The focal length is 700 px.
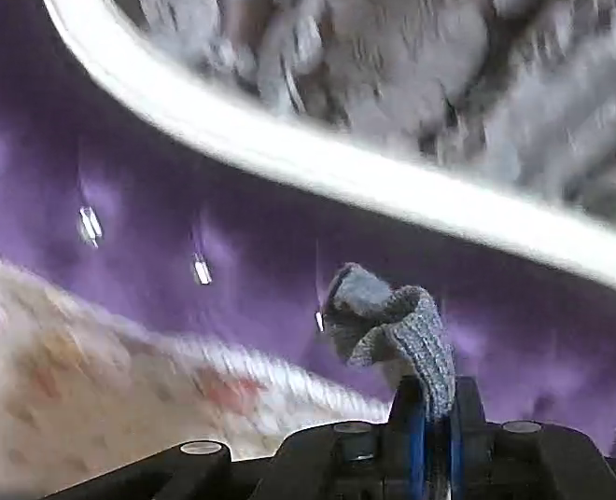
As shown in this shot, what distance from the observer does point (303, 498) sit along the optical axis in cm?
8.4

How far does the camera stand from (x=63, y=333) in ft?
1.401

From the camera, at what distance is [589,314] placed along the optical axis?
512 millimetres

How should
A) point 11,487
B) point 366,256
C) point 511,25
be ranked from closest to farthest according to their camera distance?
point 11,487
point 511,25
point 366,256

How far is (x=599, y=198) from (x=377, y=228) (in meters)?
0.178

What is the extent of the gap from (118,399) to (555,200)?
1.157 ft

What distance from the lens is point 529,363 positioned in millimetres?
515

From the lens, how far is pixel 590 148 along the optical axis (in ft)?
1.603

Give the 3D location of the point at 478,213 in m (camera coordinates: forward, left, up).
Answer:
(0.507, -0.126, 0.028)

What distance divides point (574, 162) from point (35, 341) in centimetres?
40.2

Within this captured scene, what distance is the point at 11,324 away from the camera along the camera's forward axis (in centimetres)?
40.6

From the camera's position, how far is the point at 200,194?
49.3cm

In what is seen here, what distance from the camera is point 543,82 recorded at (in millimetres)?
461

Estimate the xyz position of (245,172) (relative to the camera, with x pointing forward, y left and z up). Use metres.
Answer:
(0.495, 0.046, 0.055)

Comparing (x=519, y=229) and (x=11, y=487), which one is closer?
(x=11, y=487)

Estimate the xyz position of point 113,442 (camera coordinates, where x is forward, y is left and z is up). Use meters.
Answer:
(0.382, 0.115, -0.110)

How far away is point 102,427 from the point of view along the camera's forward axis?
387 millimetres

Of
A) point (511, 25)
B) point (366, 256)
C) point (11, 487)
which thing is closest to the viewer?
point (11, 487)

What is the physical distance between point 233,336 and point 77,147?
0.582ft

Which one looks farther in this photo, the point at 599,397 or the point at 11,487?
the point at 599,397

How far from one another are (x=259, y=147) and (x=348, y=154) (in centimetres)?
6.5

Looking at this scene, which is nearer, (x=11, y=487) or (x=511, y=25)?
(x=11, y=487)

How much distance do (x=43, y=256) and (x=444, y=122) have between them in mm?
314
